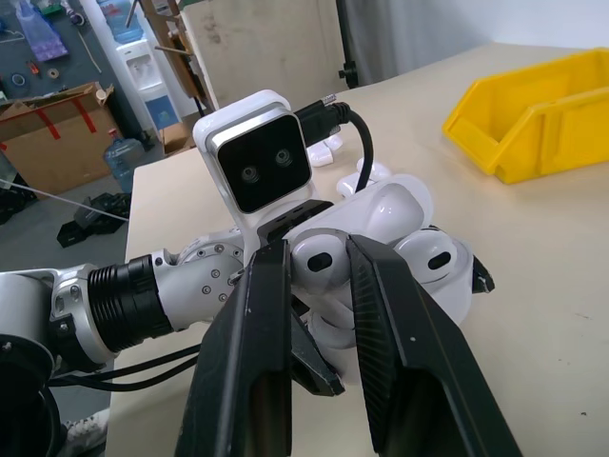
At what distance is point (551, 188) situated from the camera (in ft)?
1.183

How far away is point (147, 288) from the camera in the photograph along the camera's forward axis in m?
0.241

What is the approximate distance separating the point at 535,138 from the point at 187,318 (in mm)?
361

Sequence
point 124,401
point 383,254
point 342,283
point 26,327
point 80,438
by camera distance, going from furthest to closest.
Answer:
point 80,438 → point 124,401 → point 26,327 → point 342,283 → point 383,254

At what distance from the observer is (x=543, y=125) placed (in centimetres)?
36.0

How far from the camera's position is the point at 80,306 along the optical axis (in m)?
0.232

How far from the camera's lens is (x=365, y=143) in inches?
9.12

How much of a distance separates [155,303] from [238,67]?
38.46 inches

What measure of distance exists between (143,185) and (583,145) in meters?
0.620

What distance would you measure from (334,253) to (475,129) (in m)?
0.384

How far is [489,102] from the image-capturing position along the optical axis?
45.9 centimetres

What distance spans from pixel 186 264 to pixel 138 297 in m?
0.036

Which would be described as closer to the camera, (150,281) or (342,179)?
(150,281)

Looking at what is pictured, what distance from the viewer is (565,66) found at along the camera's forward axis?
1.476 ft

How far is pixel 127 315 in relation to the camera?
0.239 metres

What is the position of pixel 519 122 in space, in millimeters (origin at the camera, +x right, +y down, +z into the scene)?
(213, -103, 363)

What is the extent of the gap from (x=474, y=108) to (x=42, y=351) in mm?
492

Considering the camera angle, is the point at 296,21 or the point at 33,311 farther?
the point at 296,21

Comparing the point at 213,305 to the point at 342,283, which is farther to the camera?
the point at 213,305

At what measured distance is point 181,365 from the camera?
0.282 m

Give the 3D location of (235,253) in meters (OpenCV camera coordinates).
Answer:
(-0.042, 0.017, 0.250)

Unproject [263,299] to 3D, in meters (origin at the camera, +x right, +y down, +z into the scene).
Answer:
(-0.007, 0.013, 0.069)

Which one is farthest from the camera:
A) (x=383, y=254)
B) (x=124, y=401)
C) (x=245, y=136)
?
(x=124, y=401)
